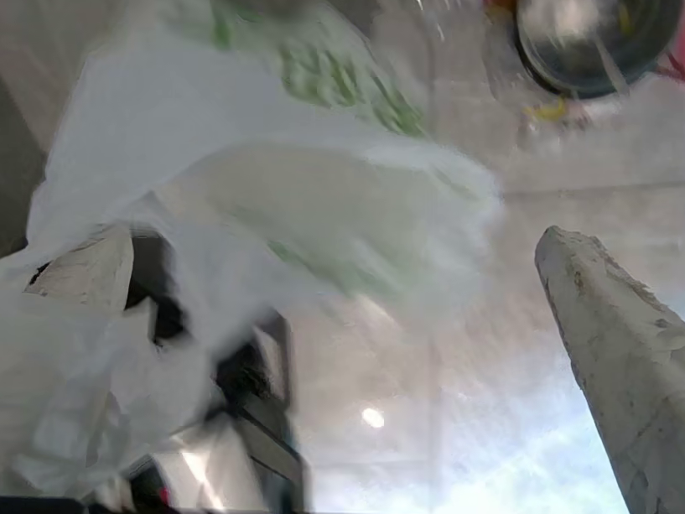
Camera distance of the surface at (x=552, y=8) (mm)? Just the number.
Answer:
586
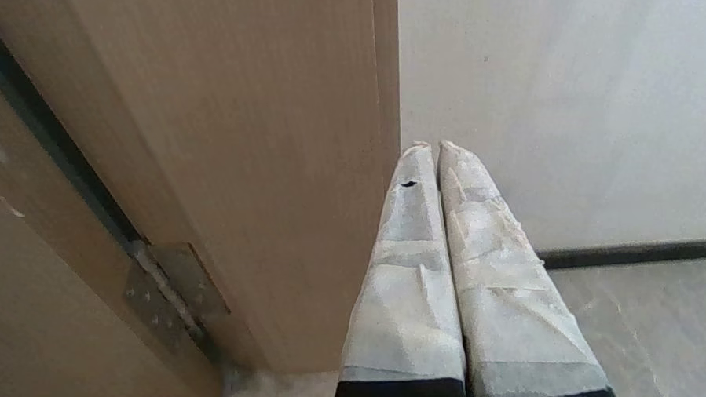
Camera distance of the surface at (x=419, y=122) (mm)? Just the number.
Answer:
600
